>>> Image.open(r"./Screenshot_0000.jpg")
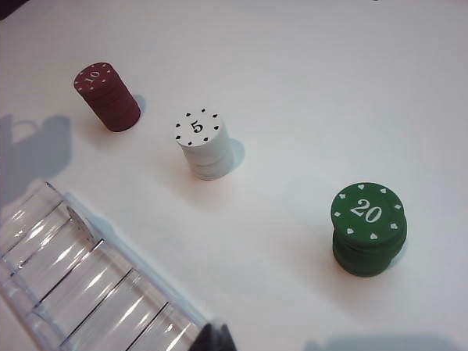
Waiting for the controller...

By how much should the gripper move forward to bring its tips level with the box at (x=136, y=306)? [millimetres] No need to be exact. It's 109 millimetres.
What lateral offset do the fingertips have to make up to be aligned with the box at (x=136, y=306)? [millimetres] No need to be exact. Looks like 74 millimetres to the left.
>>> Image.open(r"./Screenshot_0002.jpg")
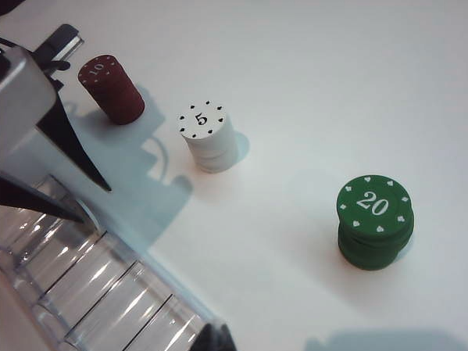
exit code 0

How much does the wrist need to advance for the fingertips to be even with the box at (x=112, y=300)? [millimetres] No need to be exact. Roughly 114 millimetres.
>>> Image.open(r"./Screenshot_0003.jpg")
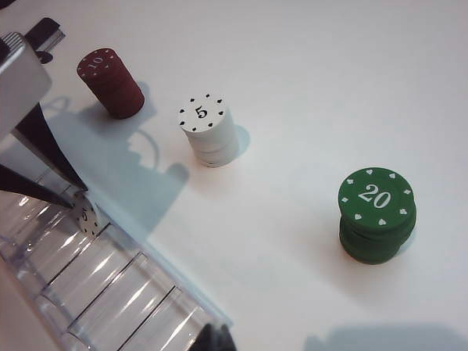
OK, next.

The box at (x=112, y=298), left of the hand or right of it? The answer is left.
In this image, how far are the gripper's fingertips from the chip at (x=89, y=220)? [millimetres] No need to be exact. It's 225 millimetres.
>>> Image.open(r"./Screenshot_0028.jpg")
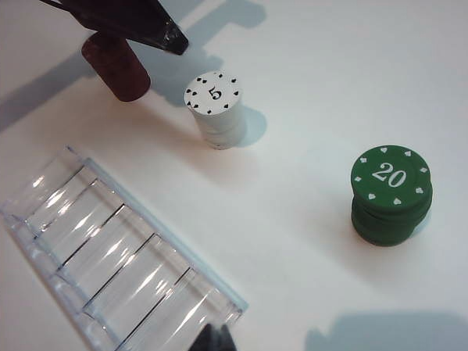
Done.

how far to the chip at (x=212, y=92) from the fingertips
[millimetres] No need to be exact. 193 millimetres.
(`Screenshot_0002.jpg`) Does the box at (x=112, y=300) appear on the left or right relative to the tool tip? From what I can see, left.
